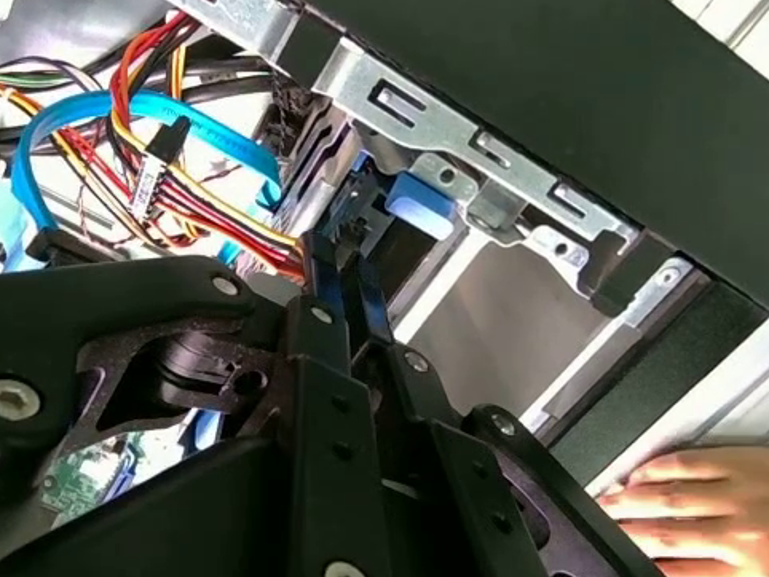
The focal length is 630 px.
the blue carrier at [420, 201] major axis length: 0.7 in
